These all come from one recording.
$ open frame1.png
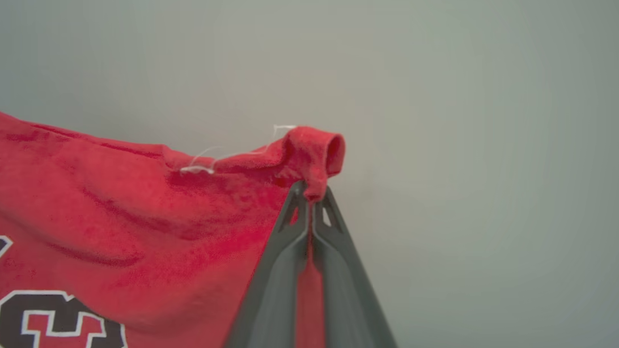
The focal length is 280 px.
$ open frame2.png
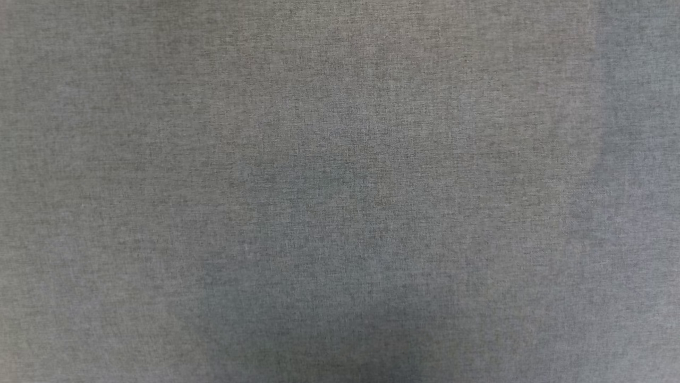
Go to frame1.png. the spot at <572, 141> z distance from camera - 9.4 in.
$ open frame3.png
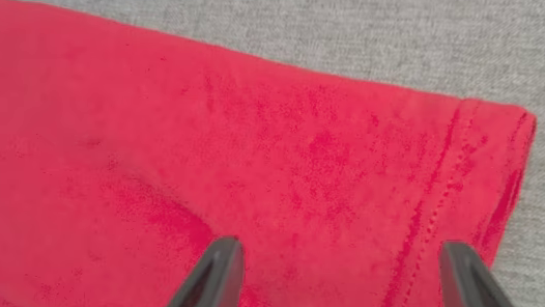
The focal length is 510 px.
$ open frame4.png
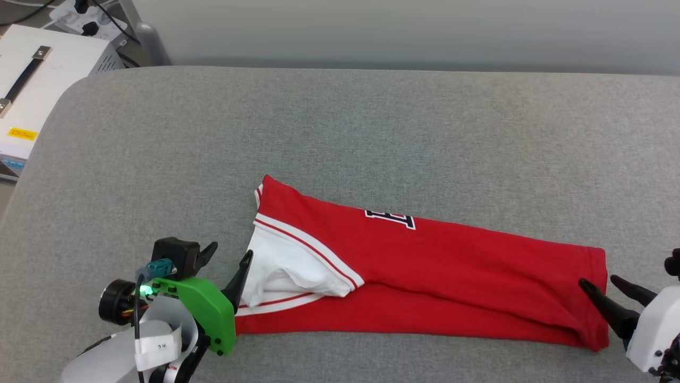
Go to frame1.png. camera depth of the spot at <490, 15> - 8.4 in.
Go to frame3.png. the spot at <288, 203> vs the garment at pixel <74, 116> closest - The spot at <288, 203>.
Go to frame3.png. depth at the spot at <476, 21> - 6.3 in.
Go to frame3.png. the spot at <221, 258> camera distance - 3.9 in.
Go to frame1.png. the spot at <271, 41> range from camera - 9.9 in.
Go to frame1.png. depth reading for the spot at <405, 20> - 8.8 in.
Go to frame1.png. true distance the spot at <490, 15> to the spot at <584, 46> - 3.0 in.
